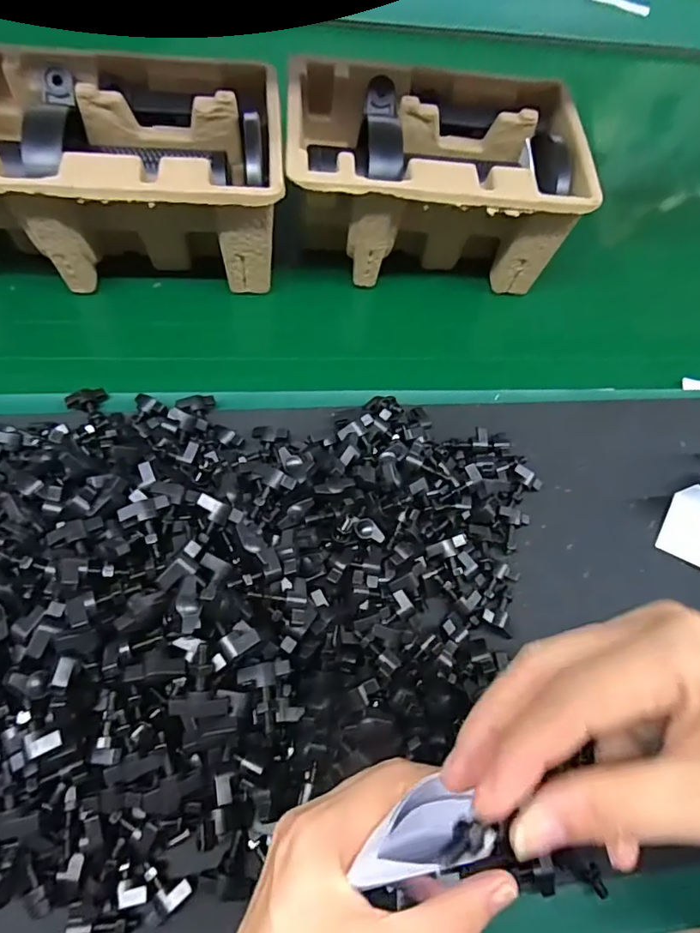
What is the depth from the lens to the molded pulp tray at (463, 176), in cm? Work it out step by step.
Opposite edges: (285, 174), (597, 174)
Actual span across the line of sight ≈ 25.4 cm
Span in pixels = 597 − 285 = 312 px
Focal length ≈ 540 px
Depth = focal length × actual span ÷ span in pixels = 540 × 25.4 ÷ 312 = 44.0 cm
